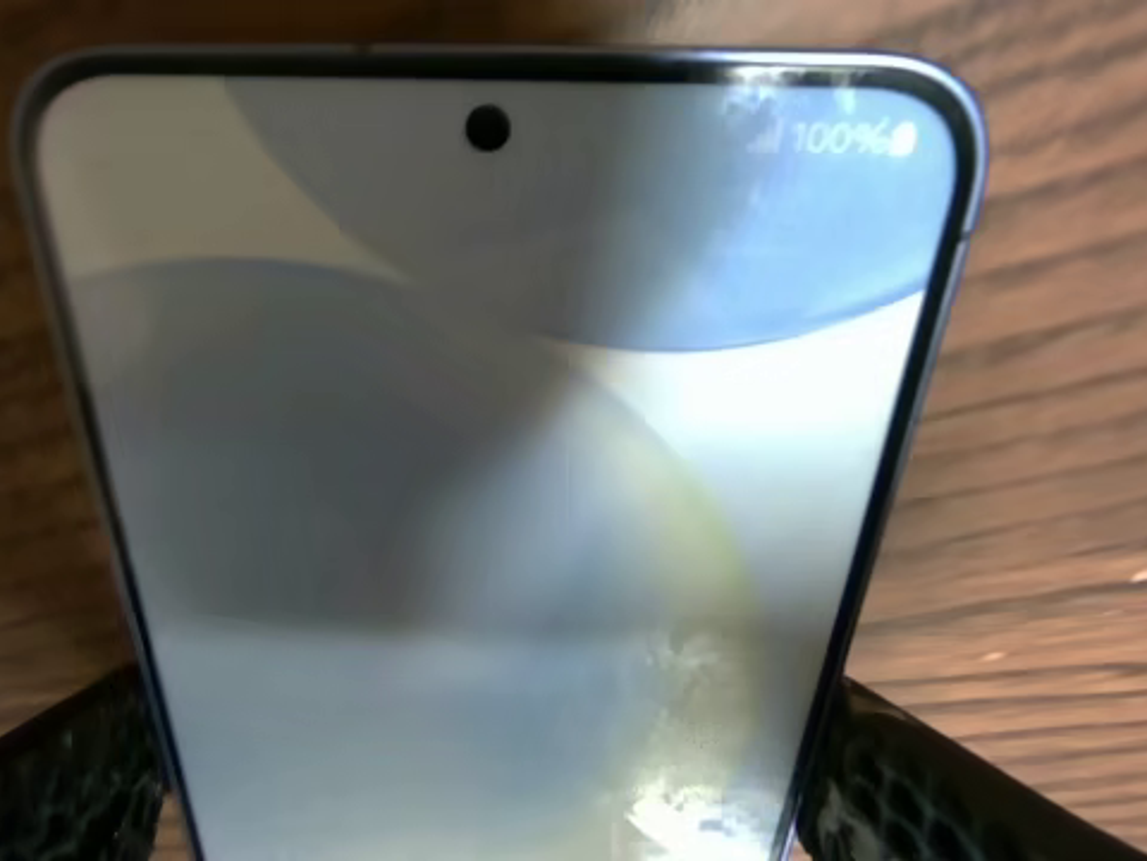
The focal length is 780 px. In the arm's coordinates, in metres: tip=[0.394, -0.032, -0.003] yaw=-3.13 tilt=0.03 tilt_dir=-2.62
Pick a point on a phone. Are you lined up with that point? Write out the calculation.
Phone: at (500, 302)
Going straight down, the gripper lands at: (486, 707)
Offset right in the picture ≈ 0.001 m
Offset up in the picture ≈ 0.053 m
Picture right, in the arm's axes = (cos(yaw), sin(yaw)) = (cos(-3.13), sin(-3.13)) = (-1.000, -0.012)
Picture up, in the arm's axes = (-sin(yaw), cos(yaw)) = (0.012, -1.000)
Move = offset right × picture right + offset up × picture up = 0.001 × (-1.000, -0.012) + 0.053 × (0.012, -1.000) = (0.000, -0.053) m
New position = tip + move = (0.394, -0.032) + (0.000, -0.053) = (0.394, -0.085) m
Length of the move = √(0.000² + (-0.053)²) = 0.053 m
Lined up (within 0.02 m)? 0.053 ≥ 0.02, so no
